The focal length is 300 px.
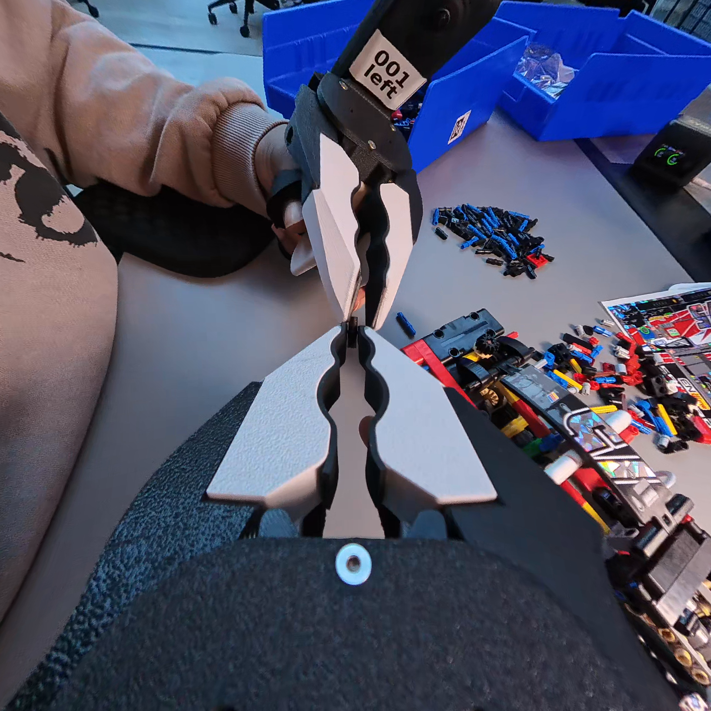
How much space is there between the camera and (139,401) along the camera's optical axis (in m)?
0.201

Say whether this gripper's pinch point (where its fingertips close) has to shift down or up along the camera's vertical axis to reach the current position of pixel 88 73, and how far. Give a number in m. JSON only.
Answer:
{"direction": "up", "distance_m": 0.211}

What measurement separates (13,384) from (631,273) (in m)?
0.520

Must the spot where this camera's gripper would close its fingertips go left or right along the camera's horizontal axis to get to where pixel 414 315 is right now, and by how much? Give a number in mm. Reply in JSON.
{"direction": "right", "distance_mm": 52}

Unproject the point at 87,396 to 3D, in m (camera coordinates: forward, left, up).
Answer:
(0.196, 0.176, -0.027)

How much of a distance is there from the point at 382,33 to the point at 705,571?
30.8cm

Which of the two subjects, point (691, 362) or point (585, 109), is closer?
point (691, 362)

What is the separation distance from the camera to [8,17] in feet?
0.693

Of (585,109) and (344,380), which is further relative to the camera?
(585,109)

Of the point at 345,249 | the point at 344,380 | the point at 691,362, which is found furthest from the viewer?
the point at 691,362

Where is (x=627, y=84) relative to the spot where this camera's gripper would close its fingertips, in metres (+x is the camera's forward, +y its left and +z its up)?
(0.258, -0.374, 0.358)

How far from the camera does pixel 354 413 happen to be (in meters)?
0.212

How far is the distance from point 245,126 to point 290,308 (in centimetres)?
13.8

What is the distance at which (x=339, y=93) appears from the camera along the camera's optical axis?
0.175 meters

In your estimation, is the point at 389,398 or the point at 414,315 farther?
the point at 414,315

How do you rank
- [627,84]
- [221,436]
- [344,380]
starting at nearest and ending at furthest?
[221,436]
[344,380]
[627,84]

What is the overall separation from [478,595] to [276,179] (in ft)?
0.652

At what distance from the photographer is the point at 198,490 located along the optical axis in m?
0.065

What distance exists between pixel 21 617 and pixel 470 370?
25.9cm

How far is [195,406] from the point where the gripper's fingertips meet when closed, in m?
0.130

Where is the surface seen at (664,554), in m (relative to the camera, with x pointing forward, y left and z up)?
(0.138, -0.143, -0.092)

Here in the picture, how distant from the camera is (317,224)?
143mm

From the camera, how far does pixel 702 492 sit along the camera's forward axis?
8.17 inches

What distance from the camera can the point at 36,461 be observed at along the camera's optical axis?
0.166 m

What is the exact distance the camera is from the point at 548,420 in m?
0.151

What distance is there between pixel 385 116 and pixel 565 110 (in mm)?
398

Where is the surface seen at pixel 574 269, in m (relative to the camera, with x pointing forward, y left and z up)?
(0.315, -0.231, 0.091)
